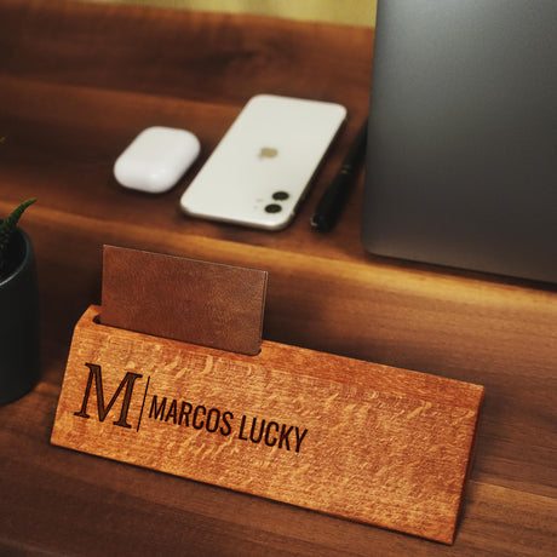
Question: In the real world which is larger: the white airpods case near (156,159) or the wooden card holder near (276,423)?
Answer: The wooden card holder.

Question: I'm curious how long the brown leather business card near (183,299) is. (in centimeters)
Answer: 8.7 centimeters.

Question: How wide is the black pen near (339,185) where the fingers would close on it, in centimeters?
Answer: 1.3 centimeters.

